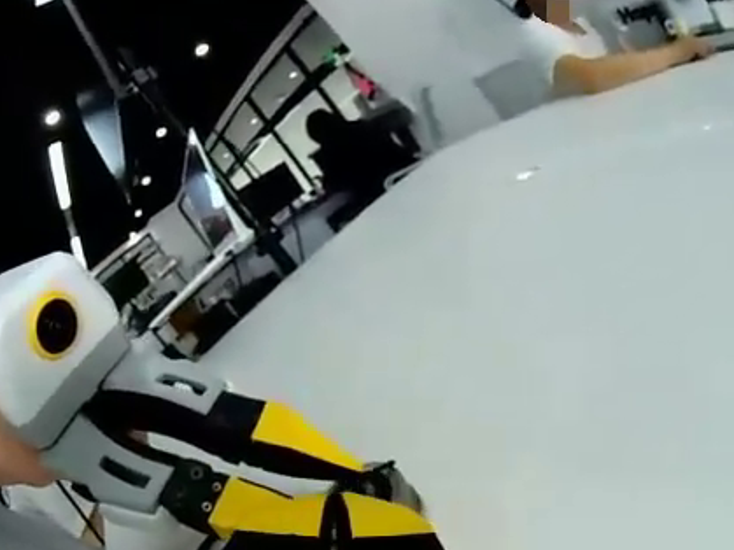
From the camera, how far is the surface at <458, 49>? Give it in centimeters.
I'd estimate 186.4 centimeters.

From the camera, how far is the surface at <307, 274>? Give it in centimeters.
I'd estimate 62.2 centimeters.

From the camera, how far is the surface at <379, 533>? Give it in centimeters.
I'd estimate 7.2 centimeters.

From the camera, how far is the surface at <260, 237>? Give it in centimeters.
I'd estimate 73.4 centimeters.

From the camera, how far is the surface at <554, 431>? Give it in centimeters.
I'd estimate 12.6 centimeters.

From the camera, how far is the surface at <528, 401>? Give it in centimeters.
I'd estimate 14.8 centimeters.

